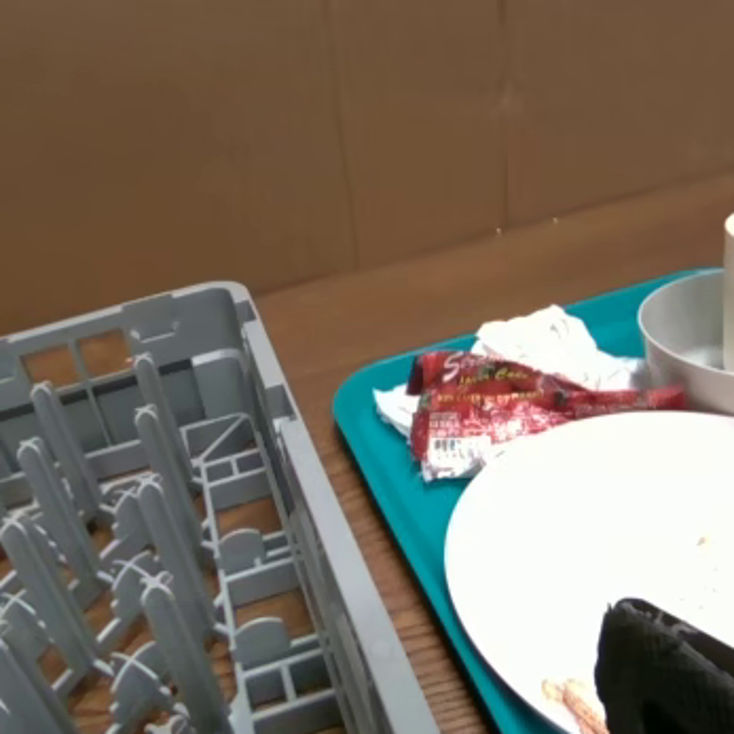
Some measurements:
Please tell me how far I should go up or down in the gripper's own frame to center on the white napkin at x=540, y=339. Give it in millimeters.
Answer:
84 down
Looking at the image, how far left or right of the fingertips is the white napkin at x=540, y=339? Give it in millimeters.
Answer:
159 to the right
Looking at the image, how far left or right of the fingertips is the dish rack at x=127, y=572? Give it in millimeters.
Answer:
65 to the left
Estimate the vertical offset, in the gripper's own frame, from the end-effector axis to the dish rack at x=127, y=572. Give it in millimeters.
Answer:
143 down
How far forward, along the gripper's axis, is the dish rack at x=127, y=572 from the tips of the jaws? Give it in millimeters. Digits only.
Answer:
172
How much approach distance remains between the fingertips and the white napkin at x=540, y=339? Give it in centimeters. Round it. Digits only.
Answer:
31
